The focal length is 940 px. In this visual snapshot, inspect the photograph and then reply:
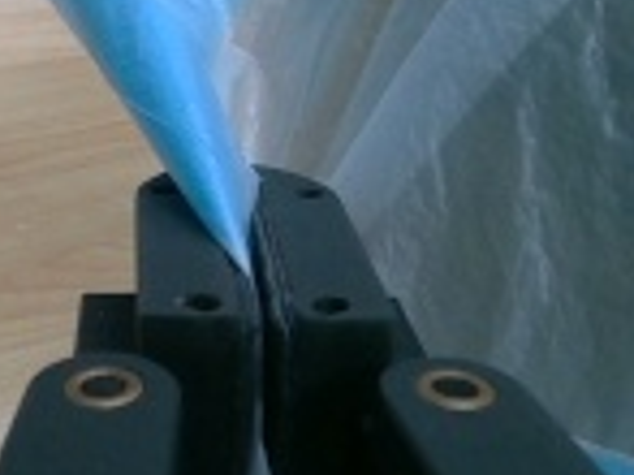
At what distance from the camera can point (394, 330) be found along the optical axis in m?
0.087

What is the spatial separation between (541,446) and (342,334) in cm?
2.1

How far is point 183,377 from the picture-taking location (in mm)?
84

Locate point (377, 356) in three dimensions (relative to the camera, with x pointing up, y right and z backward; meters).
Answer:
(-0.011, 0.005, -0.086)

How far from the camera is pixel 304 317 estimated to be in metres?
0.085

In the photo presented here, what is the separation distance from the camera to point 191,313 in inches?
3.27

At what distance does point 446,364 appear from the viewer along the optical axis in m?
0.082

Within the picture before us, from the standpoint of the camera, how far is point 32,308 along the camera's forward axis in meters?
0.289

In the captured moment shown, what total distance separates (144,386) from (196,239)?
0.026m

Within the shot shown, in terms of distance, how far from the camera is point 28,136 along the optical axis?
0.349 m

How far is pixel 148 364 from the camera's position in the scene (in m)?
0.078

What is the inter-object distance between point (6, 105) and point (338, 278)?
296 millimetres

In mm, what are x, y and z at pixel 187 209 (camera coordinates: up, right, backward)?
(3, -15, -104)

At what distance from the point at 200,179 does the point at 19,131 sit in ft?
0.888

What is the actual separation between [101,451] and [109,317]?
3.3 cm

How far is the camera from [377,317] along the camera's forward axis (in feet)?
0.281

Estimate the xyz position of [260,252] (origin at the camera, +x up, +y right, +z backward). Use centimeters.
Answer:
(-0.2, -0.6, -9.9)

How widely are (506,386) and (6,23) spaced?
14.40 inches
